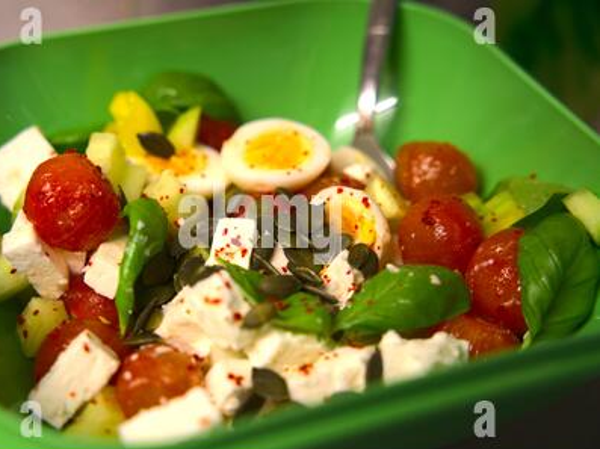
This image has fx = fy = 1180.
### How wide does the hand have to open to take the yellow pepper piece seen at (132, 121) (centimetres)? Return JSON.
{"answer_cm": 1.5}

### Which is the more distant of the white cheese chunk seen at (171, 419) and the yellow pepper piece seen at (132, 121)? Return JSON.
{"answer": "yellow pepper piece"}

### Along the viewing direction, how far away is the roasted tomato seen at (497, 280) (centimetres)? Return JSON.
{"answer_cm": 33.1}

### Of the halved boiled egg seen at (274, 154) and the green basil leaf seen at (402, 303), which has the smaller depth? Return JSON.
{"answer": "green basil leaf"}

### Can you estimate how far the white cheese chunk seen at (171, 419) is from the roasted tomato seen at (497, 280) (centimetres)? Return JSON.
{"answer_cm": 10.4}

